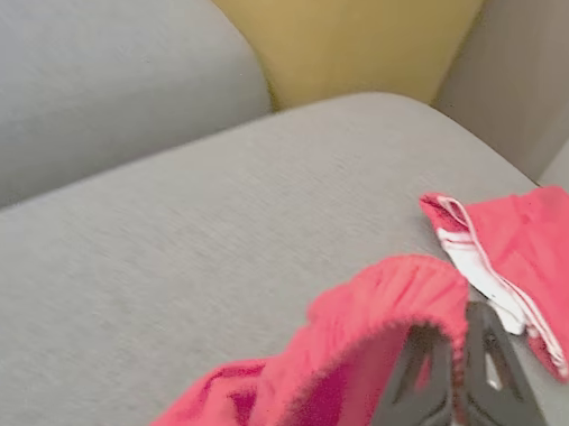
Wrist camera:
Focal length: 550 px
Q: Depth reading at pixel column 203, row 61? In cm, please.
A: Maybe 67.7 centimetres.
Q: Is the separation between pixel column 221, row 234 and the camera under 100 centimetres? (yes/no)
A: Yes.
Q: From where this photo was taken, how far away is pixel column 157, row 72? In cm, please.
A: The camera is 63.6 centimetres from pixel column 157, row 72.
Q: Can you tell if pixel column 181, row 358 is closer to the camera than pixel column 74, row 122? (yes/no)
A: Yes.
Q: Give me the depth of pixel column 86, row 242. In cm, please.
A: It's about 41.4 centimetres away.
Q: How far is pixel column 203, row 61 from pixel column 157, row 72? In cm, please.
A: Just about 6.2 centimetres.
Q: I want to know how far pixel column 372, row 229 is from the camera. In cm, please.
A: Approximately 46.1 centimetres.
